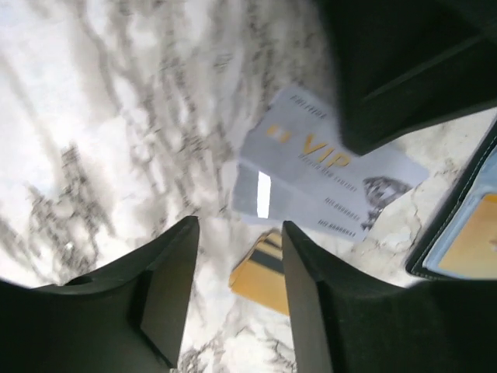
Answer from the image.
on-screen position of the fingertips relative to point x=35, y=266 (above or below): Above.
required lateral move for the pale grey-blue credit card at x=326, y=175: Right.
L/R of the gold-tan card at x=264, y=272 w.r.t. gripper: Right.
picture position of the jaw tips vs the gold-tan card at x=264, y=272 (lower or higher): Higher.
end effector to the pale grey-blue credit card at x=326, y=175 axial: 4 cm.
